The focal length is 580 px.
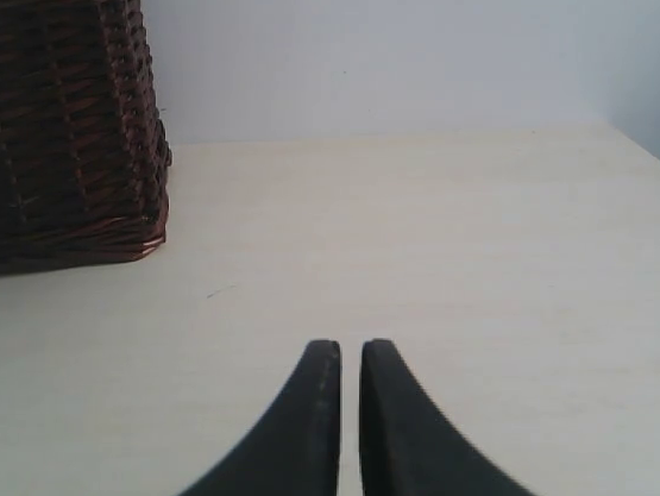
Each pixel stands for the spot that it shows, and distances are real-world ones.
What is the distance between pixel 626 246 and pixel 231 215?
34.7cm

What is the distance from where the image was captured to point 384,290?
1.460 ft

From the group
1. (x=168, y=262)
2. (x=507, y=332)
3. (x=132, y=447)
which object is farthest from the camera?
(x=168, y=262)

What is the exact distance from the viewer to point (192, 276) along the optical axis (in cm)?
46.8

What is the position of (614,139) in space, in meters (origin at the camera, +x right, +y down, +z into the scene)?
(0.335, -0.128, 0.682)

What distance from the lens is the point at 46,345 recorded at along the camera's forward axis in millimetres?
405

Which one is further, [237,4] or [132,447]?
[237,4]

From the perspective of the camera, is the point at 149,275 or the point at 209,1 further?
the point at 209,1

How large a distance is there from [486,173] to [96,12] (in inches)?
15.69

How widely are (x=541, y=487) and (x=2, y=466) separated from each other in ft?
0.92

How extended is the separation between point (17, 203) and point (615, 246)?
477 millimetres

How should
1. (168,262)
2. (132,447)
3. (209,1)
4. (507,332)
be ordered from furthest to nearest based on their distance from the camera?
(209,1)
(168,262)
(507,332)
(132,447)

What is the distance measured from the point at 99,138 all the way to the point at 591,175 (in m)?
0.47

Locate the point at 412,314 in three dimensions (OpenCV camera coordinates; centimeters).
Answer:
(5.9, 4.8, 42.2)

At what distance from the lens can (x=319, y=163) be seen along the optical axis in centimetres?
64.4

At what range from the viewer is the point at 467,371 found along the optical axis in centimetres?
37.3

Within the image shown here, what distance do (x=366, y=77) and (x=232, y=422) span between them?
17.35 inches

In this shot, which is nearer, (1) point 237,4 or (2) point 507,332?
(2) point 507,332

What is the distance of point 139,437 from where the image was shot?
33.8cm

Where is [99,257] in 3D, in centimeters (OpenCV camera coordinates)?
(-18.6, 0.7, 48.4)

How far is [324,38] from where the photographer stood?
629 mm

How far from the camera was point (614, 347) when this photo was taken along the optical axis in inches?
15.27

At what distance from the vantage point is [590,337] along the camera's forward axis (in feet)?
1.30
